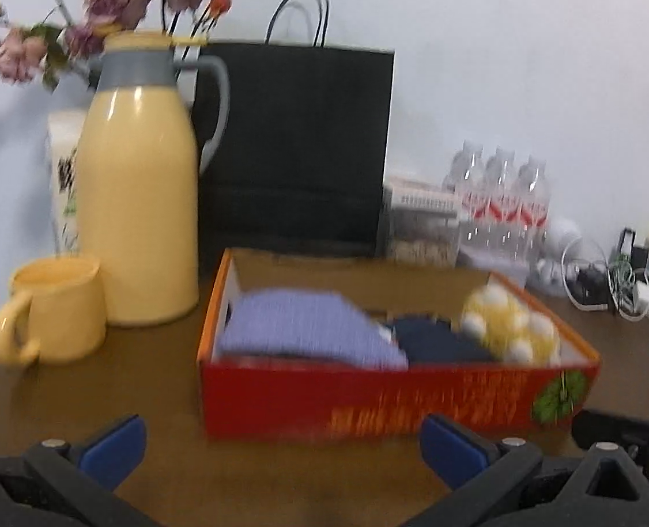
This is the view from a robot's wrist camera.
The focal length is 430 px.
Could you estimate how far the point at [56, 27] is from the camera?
17.0 inches
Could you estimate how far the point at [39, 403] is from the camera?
11.2 inches
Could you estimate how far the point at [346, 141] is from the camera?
21.4 inches
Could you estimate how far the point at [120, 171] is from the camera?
15.0 inches
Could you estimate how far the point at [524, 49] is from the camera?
24.6 inches
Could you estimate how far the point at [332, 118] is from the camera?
21.0 inches
